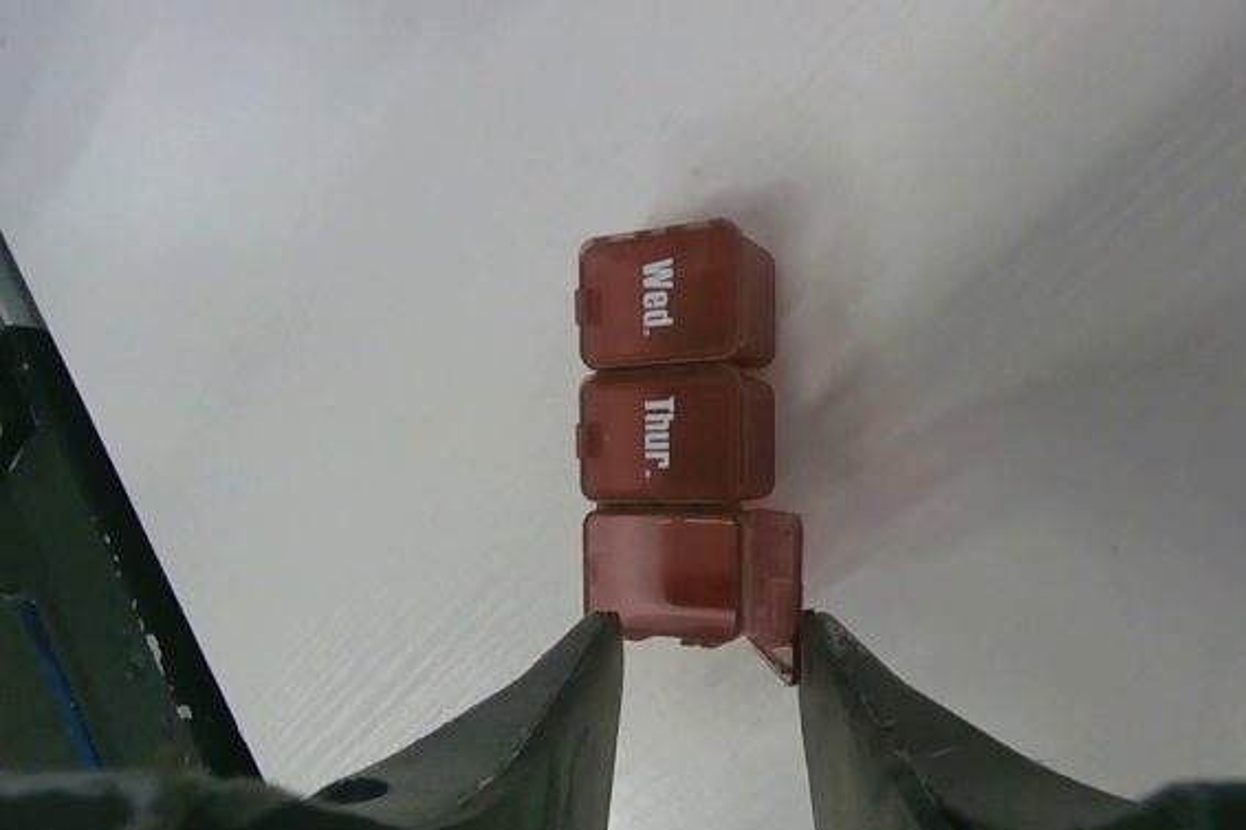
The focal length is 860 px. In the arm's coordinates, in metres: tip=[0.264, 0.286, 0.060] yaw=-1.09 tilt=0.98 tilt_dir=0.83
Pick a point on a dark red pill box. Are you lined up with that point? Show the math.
Dark red pill box: pixel (668, 296)
Going straight down, the gripper lands at: (742, 623)
Offset right in the picture ≈ -0.019 m
Offset up in the picture ≈ 0.065 m
Picture right, in the arm's axes = (cos(yaw), sin(yaw)) = (cos(-1.09), sin(-1.09)) = (0.462, -0.887)
Picture up, in the arm's axes = (-sin(yaw), cos(yaw)) = (0.887, 0.462)
Move = offset right · picture right + offset up · picture up = -0.019 · (0.462, -0.887) + 0.065 · (0.887, 0.462) = (0.049, 0.047) m
New position = tip + move = (0.264, 0.286) + (0.049, 0.047) = (0.313, 0.333) m
Distance to move = √(0.049² + 0.047²) = 0.068 m
Lined up (within 0.02 m)? 0.068 ≥ 0.02, so no
